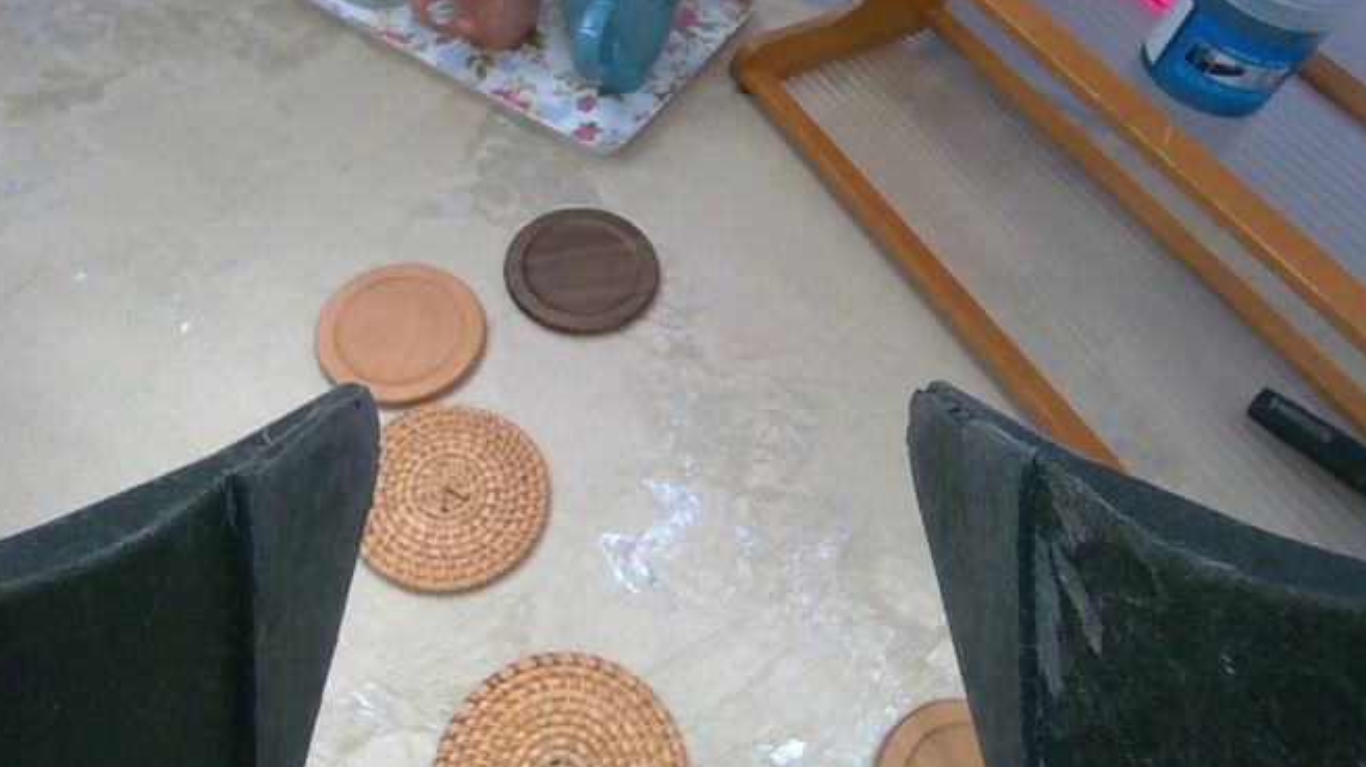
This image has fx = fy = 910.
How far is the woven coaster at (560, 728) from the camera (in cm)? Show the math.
Physical size ≈ 9.7 cm
Edges: (450, 722), (672, 722)
Apparent size = 672 − 450 = 222 px
Depth = focal length × physical size ÷ apparent size = 910 × 9.7 ÷ 222 = 39.8 cm
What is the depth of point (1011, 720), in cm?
10.9
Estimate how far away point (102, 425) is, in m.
0.451
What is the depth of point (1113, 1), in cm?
48.1
